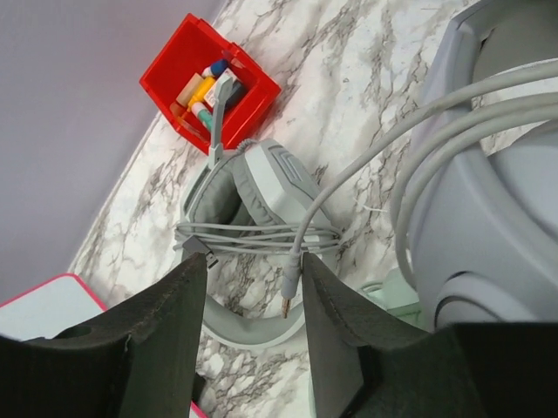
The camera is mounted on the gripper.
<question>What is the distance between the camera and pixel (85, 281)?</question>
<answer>60.7 cm.</answer>
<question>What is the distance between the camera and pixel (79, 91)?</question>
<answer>53.6 cm.</answer>
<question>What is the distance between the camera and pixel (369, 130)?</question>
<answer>40.3 cm.</answer>
